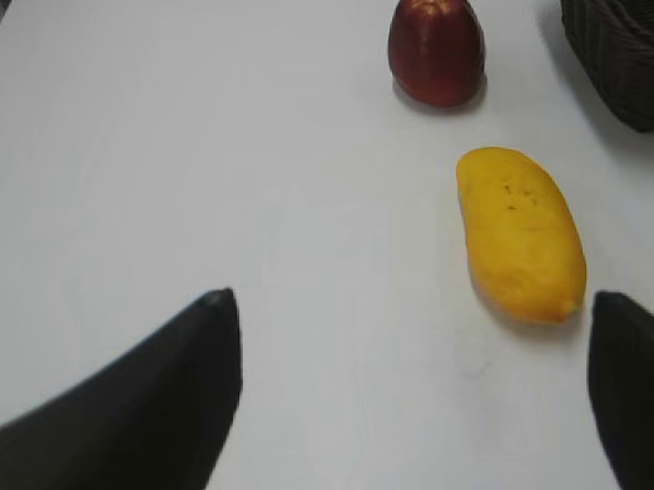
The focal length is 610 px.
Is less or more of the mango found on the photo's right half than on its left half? more
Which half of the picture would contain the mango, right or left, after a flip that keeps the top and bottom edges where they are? left
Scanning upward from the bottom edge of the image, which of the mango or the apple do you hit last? the apple
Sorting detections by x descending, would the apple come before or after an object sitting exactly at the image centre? before
